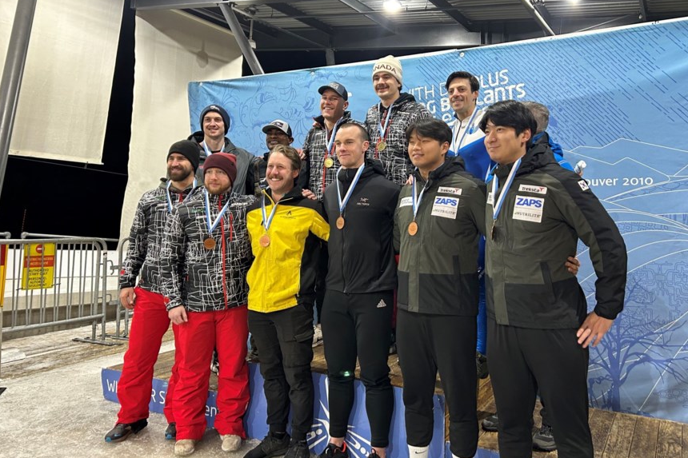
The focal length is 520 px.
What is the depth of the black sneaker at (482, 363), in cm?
298.0
